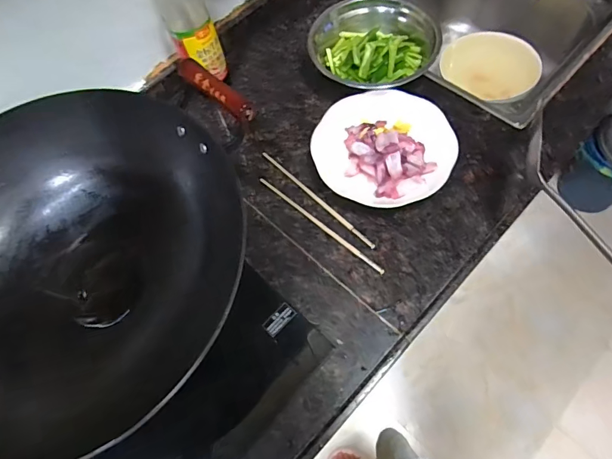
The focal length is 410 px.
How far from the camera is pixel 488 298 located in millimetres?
1264

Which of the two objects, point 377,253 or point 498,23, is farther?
point 498,23

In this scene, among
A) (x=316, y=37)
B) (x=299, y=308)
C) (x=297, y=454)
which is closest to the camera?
(x=297, y=454)

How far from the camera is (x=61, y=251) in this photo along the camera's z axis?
540mm

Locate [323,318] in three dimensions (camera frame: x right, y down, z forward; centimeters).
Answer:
(2.3, 11.7, 54.7)

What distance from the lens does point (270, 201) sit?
63.3 centimetres

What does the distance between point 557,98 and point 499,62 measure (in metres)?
0.348

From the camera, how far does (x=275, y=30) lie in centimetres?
79.8

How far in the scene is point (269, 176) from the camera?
2.141 feet

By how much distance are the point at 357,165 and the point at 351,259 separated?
0.147 meters

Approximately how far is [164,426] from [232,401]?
0.083m

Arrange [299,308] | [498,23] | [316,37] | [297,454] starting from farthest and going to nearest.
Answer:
[498,23] > [316,37] > [299,308] > [297,454]

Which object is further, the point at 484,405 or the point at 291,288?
the point at 484,405

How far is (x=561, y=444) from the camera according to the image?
1.113m

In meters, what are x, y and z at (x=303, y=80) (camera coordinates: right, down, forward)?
(-0.004, -0.269, 0.746)

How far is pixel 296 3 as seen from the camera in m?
0.813

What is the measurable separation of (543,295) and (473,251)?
0.973 meters

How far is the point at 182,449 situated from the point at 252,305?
0.607ft

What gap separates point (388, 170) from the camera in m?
0.599

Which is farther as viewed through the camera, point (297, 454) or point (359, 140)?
point (359, 140)

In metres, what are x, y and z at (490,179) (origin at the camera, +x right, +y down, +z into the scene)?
(0.277, -0.076, 0.618)

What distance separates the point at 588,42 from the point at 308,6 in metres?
0.533

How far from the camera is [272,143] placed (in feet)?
2.252
